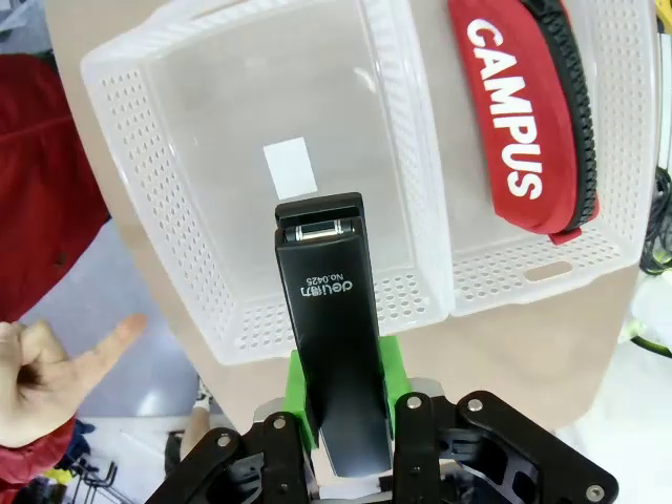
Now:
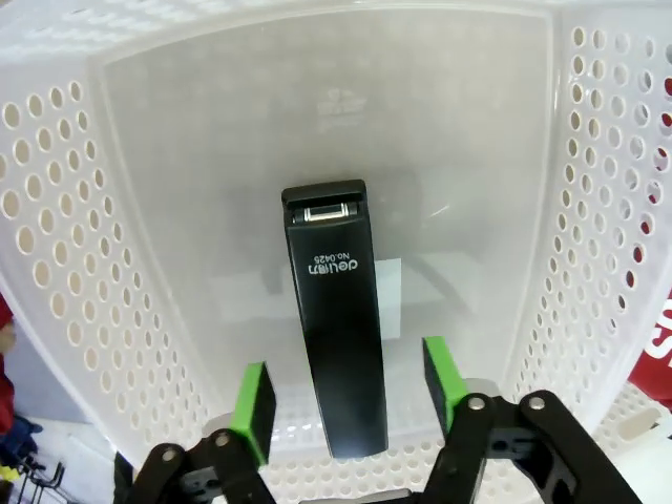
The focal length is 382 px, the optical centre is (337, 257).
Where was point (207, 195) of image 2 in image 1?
[201, 115]
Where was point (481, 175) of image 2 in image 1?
[334, 84]
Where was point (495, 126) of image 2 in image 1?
[334, 57]
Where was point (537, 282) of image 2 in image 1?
[396, 145]
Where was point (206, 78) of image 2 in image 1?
[195, 61]
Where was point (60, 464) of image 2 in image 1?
[113, 464]
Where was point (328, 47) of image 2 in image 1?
[245, 39]
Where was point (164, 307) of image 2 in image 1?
[183, 181]
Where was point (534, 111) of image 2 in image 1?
[357, 45]
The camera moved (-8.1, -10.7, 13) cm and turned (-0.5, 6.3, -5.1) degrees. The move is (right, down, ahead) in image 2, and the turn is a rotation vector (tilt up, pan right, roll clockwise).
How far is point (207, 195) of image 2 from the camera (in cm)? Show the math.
Match in image 1: (201, 115)
Lens distortion: too large to triangulate
Estimated depth ≈ 14.4 cm
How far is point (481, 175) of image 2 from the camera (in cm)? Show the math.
Match in image 1: (334, 84)
Lens distortion: too large to triangulate
Estimated depth ≈ 15.0 cm
